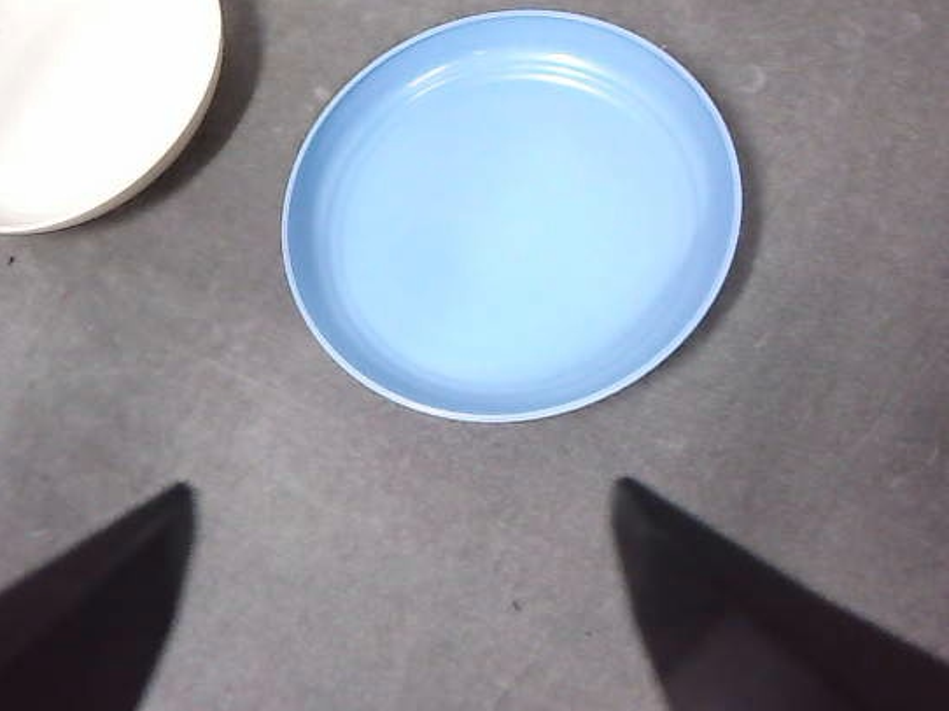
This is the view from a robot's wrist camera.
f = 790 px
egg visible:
no
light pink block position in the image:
can't see any light pink block
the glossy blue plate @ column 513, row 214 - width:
199 mm
